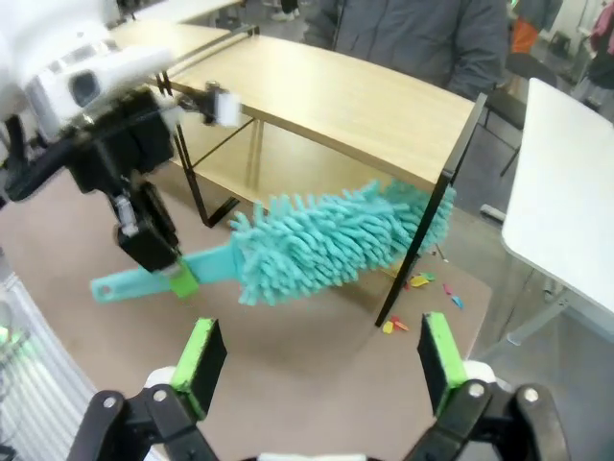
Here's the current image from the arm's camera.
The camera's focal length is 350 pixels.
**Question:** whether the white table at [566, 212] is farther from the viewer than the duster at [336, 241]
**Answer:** Yes.

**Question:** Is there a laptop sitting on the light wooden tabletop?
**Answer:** No, there isn't.

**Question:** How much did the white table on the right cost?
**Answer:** The photo doesn't show what the table cost, so I can't tell.

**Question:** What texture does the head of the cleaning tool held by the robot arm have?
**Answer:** Shaggy, with finger-like tufts

